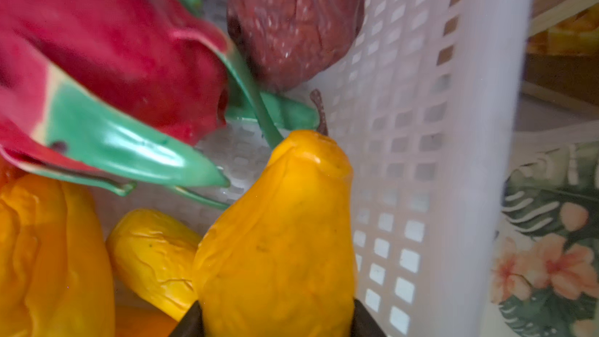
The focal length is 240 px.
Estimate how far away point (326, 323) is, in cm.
7.7
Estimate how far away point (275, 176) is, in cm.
8.7
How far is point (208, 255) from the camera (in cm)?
8.3
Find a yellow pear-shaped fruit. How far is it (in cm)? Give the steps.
Position in the image: (274, 261)
Edges: (194, 261), (354, 256)
Apparent size = √((354 − 194)² + (261 − 256)²) = 160 px
True size ≈ 5.5 cm
Depth = focal length × true size ÷ apparent size = 240 × 5.5 ÷ 160 = 8.2 cm
